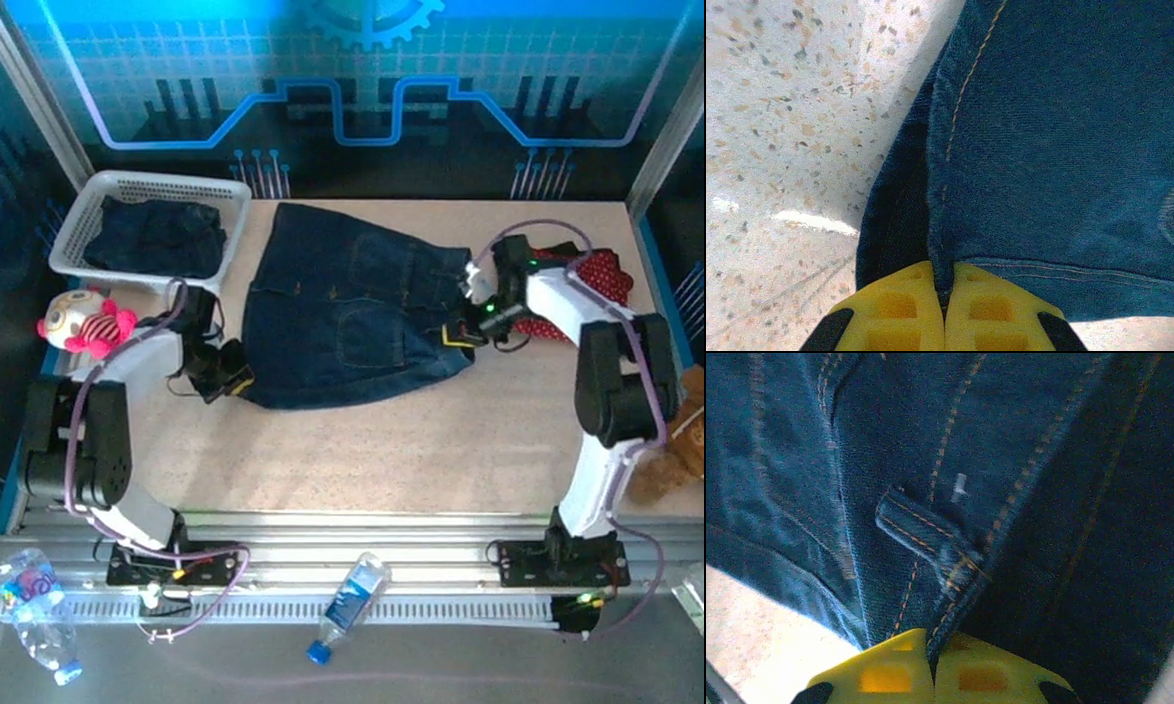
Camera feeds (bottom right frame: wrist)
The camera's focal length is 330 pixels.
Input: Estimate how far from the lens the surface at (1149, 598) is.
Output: Approximately 10.8 centimeters.
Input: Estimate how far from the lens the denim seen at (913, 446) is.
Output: Approximately 13.3 centimeters.
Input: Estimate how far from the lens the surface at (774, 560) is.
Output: Approximately 23.6 centimeters.
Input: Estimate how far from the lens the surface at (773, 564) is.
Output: Approximately 23.8 centimeters.
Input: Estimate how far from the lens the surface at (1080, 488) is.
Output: Approximately 10.8 centimeters.
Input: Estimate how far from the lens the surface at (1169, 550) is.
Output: Approximately 10.2 centimeters.
